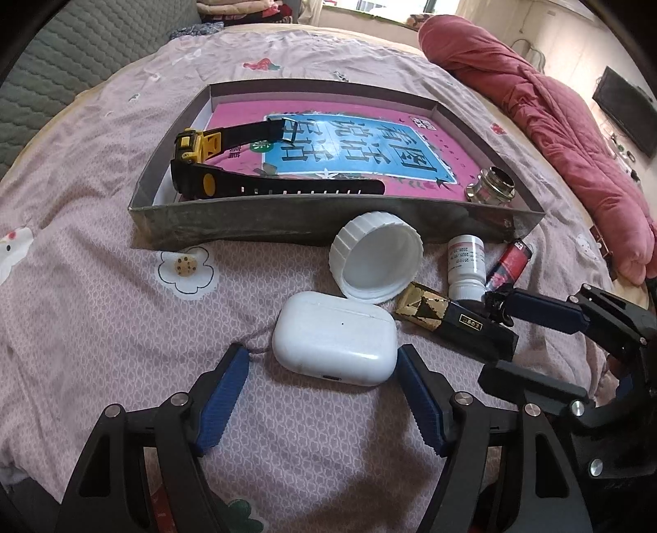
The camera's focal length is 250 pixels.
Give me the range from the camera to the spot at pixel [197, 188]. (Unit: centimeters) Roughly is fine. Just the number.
12
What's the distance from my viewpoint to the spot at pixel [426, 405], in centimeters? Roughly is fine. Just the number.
8
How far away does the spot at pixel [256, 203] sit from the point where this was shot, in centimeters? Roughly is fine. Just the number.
11
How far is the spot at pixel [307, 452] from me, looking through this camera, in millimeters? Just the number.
92
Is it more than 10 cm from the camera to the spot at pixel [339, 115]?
Yes
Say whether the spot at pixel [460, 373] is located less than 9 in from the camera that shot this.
Yes
